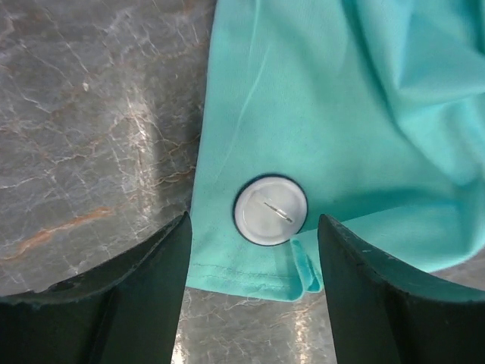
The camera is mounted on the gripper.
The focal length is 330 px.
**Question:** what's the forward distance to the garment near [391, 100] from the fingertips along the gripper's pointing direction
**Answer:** roughly 5.5 centimetres

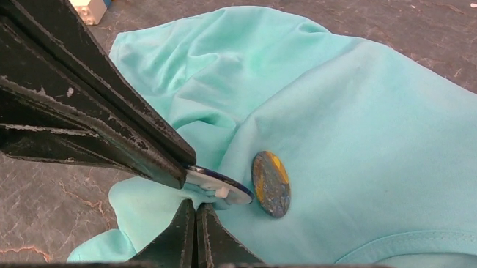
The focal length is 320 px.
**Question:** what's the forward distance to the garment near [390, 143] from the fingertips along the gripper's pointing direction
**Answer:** roughly 10.0 centimetres

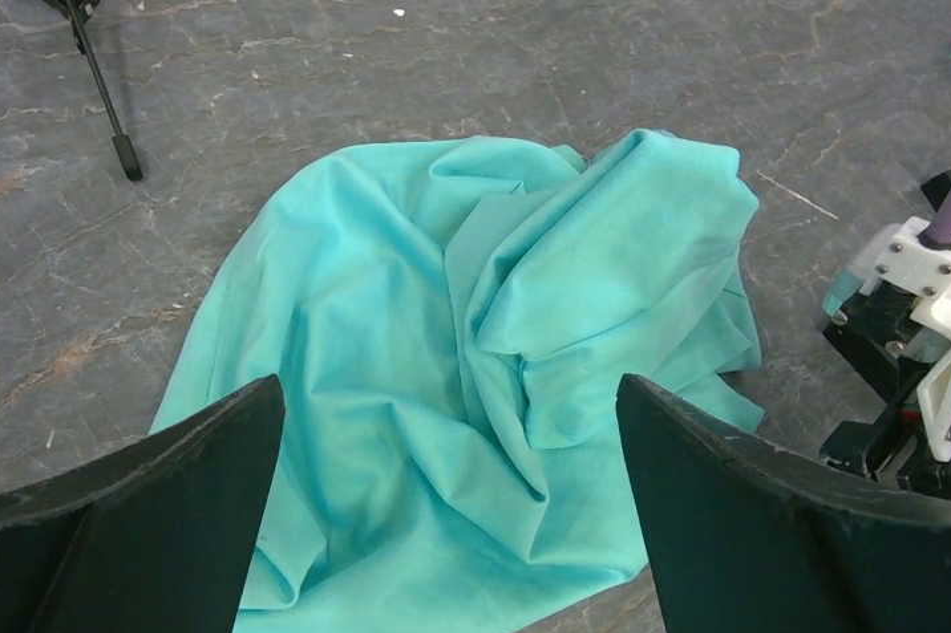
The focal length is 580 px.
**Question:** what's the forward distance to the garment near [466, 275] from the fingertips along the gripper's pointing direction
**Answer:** roughly 11.9 centimetres

